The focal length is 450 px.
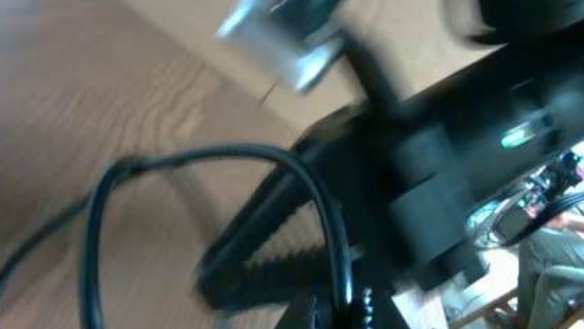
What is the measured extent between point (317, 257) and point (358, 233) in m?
0.02

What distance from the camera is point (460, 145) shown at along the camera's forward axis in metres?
0.17

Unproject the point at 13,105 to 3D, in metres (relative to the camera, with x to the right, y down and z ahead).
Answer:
(-0.258, -0.056, 0.451)

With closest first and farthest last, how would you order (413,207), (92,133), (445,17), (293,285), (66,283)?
(413,207) < (293,285) < (66,283) < (92,133) < (445,17)

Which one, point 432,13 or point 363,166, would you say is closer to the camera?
point 363,166

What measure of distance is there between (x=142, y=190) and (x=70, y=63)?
203mm

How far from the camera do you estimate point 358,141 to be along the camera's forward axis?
166 mm

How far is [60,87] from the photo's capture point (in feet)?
1.69

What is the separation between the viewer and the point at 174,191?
0.50m

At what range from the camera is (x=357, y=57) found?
165 millimetres

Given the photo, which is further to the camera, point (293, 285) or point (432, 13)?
point (432, 13)

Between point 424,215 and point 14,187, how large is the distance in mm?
349

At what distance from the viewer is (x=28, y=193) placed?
1.272ft

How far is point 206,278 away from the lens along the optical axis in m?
0.19

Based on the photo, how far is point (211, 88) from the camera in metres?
0.75

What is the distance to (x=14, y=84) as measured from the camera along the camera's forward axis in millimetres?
474

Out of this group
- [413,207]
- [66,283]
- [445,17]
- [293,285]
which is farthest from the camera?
[445,17]

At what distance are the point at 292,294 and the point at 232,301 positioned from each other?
0.03 metres

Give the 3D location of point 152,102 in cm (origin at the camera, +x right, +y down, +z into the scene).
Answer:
(-17.8, -8.1, 60.9)

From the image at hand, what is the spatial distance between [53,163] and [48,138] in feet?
0.11

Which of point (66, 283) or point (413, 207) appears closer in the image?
point (413, 207)

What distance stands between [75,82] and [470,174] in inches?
19.45

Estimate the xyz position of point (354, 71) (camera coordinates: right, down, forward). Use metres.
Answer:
(0.024, -0.035, 0.168)
